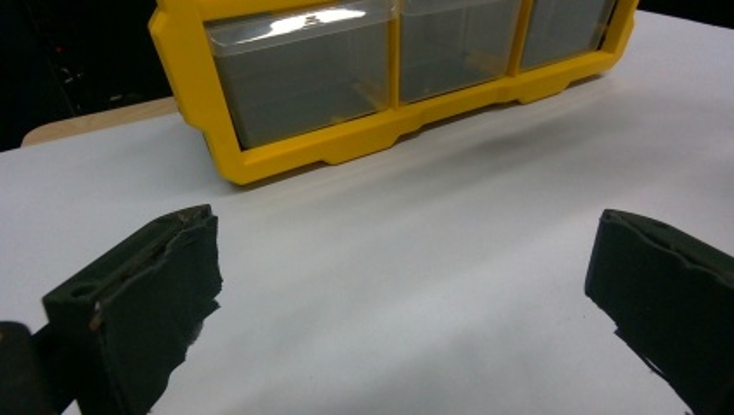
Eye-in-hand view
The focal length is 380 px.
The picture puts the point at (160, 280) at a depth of 0.066 m.
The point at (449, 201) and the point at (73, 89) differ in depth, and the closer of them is the point at (449, 201).
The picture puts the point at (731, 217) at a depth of 0.225 m.
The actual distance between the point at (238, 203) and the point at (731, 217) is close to 0.308 m.
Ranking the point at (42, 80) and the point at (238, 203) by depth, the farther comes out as the point at (42, 80).
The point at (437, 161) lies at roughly 0.280 m from the camera.
